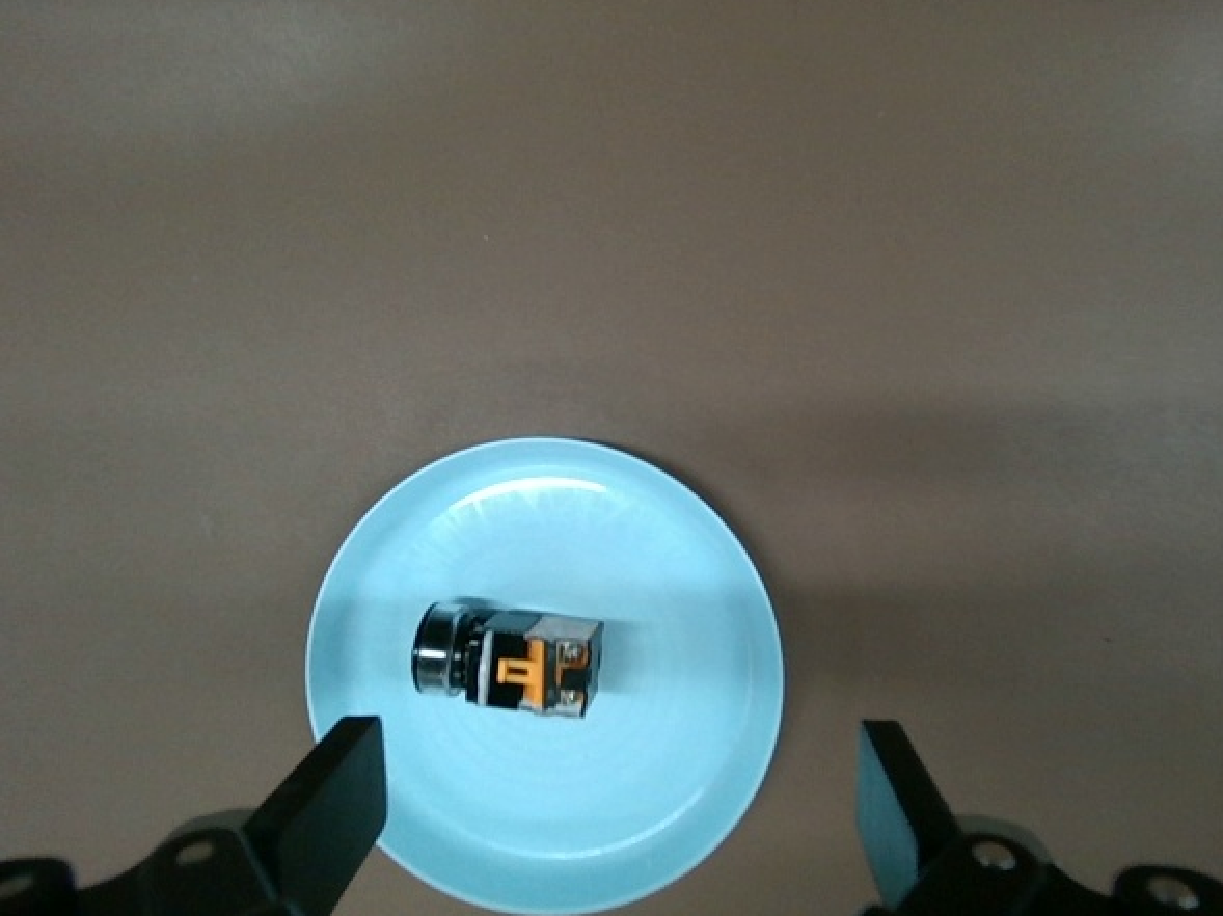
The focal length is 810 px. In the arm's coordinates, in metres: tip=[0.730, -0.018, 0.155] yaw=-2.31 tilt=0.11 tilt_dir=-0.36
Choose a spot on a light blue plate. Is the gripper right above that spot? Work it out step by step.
Light blue plate: at (686, 574)
Going straight down, the gripper lands at: (662, 622)
Error right in the picture: about 0.010 m
Error up in the picture: about 0.019 m
Picture right, in the arm's axes = (cos(yaw), sin(yaw)) = (cos(-2.31), sin(-2.31)) = (-0.674, -0.739)
Picture up, in the arm's axes = (-sin(yaw), cos(yaw)) = (0.739, -0.674)
Move = error right * picture right + error up * picture up = 0.010 * (-0.674, -0.739) + 0.019 * (0.739, -0.674) = (0.007, -0.020) m
Goal = tip + move = (0.730, -0.018) + (0.007, -0.020) = (0.737, -0.038) m
Length of the move = sqrt(0.007^2 + (-0.020)^2) = 0.021 m
Lined up (within 0.02 m)? 0.021 >= 0.02, so no
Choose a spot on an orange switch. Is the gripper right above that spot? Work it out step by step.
Orange switch: at (507, 669)
Going straight down, the gripper lands at: (662, 622)
Error right in the picture: about -0.054 m
Error up in the picture: about -0.010 m
Picture right, in the arm's axes = (cos(yaw), sin(yaw)) = (cos(-2.31), sin(-2.31)) = (-0.674, -0.739)
Picture up, in the arm's axes = (-sin(yaw), cos(yaw)) = (0.739, -0.674)
Move = error right * picture right + error up * picture up = -0.054 * (-0.674, -0.739) + (-0.010) * (0.739, -0.674) = (0.029, 0.047) m
Goal = tip + move = (0.730, -0.018) + (0.029, 0.047) = (0.759, 0.029) m
Length of the move = sqrt(0.029^2 + 0.047^2) = 0.055 m
Lined up (within 0.02 m)? 0.055 >= 0.02, so no
